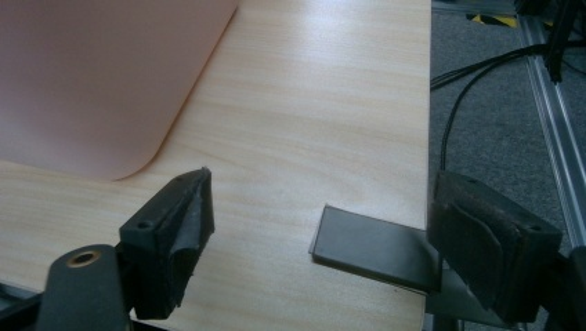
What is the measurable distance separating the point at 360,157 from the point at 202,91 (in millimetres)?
90

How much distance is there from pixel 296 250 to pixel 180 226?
57 mm

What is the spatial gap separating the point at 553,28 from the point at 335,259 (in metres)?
1.17

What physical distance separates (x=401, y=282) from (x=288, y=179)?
6.0 cm

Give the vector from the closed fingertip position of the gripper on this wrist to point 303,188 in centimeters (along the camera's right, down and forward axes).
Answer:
(-0.4, 0.3, 1.7)

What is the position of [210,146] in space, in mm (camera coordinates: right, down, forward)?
(-39, -9, 143)

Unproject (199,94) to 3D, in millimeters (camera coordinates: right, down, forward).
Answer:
(-49, -38, 159)

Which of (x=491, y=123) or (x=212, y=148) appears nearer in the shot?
(x=212, y=148)

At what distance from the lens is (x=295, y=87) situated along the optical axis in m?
0.16

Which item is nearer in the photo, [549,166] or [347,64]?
[347,64]

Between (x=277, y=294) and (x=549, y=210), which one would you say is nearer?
(x=277, y=294)

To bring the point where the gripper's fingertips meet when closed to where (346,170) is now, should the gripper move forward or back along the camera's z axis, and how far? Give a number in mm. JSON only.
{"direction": "forward", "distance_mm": 20}

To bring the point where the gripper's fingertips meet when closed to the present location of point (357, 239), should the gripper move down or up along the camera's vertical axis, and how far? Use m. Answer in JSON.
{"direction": "down", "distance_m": 0.022}

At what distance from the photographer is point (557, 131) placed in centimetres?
80.2

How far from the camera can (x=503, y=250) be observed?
66mm

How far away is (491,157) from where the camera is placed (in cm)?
77.7

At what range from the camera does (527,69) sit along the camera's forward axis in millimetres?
911

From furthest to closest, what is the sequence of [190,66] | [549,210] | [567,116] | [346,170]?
[567,116], [549,210], [190,66], [346,170]

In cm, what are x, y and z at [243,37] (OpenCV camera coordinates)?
(-2.9, -7.6, 17.9)

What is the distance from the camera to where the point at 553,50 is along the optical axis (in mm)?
882

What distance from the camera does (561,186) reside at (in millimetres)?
728

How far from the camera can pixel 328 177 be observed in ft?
0.43

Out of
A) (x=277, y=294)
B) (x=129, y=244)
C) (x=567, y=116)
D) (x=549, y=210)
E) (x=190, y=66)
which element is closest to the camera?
(x=129, y=244)

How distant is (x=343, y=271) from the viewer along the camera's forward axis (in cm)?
11.2

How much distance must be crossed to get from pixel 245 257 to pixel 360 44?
130 millimetres

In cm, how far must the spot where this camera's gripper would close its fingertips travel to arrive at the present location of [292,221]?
2.2

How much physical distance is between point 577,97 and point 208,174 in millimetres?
1148
